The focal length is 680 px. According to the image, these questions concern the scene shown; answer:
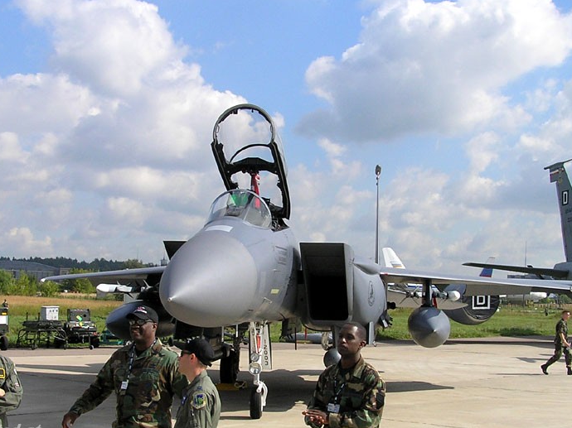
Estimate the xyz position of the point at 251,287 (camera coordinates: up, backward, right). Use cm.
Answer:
(-79, -733, -37)

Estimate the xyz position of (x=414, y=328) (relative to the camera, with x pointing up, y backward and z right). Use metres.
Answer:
(-1.90, -11.29, 2.14)

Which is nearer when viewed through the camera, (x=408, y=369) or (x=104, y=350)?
(x=408, y=369)

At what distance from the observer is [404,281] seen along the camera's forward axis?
12522 mm

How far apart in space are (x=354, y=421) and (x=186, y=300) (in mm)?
2962

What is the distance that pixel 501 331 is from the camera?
31736 millimetres

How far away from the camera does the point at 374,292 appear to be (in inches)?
415

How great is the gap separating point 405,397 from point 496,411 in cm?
186

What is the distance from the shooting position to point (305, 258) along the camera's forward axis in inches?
370

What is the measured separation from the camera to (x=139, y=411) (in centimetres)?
401

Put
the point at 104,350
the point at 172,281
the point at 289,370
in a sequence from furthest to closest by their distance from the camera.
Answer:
the point at 104,350
the point at 289,370
the point at 172,281

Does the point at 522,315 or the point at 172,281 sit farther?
the point at 522,315

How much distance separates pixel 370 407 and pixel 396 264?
31.2 meters

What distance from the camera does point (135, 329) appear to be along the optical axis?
4119mm

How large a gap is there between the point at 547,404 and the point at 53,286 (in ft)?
182

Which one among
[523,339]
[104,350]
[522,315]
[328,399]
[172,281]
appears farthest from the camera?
[522,315]

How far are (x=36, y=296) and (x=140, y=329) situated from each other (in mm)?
64047

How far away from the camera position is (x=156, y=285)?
11.1 meters

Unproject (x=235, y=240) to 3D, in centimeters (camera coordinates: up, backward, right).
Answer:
(-29, -740, -54)

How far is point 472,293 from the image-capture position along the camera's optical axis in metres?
16.7

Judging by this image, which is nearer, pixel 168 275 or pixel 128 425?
pixel 128 425

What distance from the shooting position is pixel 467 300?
1000 inches

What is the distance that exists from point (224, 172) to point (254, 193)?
3.44 feet
